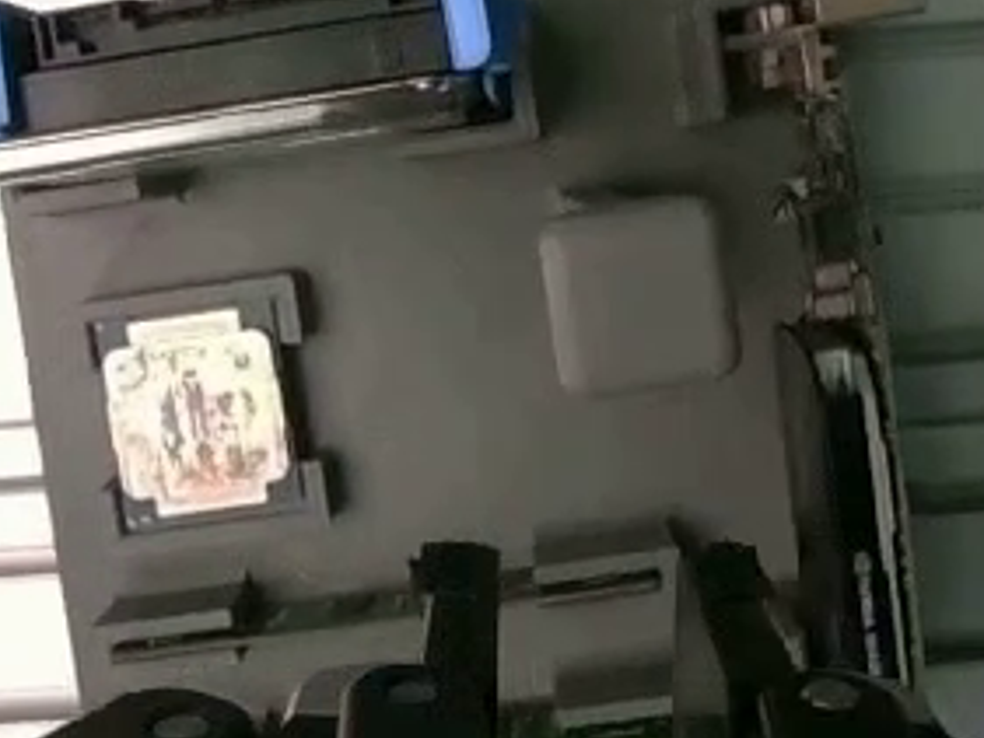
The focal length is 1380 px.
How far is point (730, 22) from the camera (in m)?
0.321
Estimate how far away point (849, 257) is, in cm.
28.1
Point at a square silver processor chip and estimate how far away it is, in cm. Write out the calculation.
Location: (190, 386)
Edge pixels: (182, 318), (210, 512)
Size in the image = √((210 - 182)² + (512 - 318)²) = 196 px
Actual size ≈ 4.9 cm
Distance = focal length × actual size / size in the image = 1380 × 4.9 / 196 = 34.5 cm
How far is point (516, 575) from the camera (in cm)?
34.6
